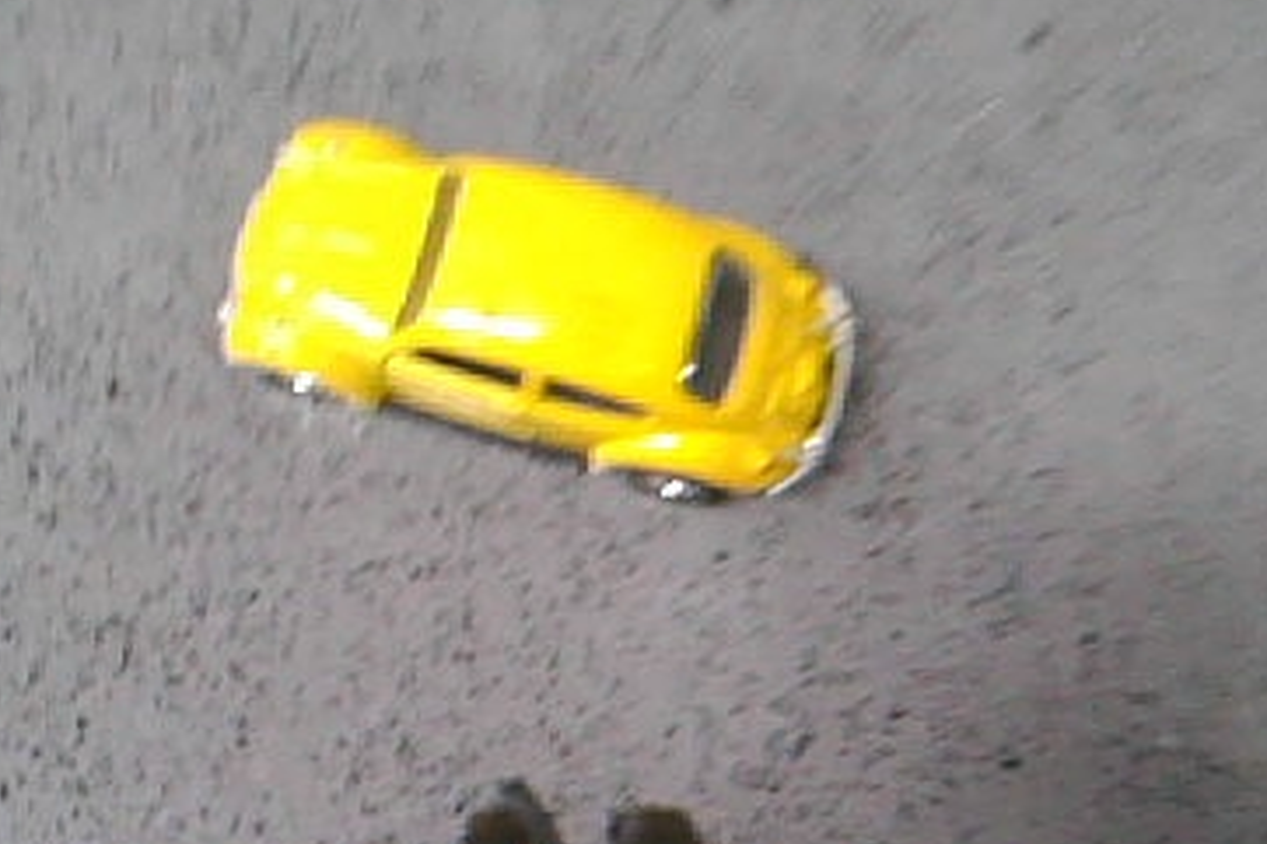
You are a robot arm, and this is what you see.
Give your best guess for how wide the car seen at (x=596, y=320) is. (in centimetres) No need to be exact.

5 centimetres

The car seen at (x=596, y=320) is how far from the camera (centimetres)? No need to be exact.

27 centimetres

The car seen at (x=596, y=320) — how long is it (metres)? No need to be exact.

0.11 metres

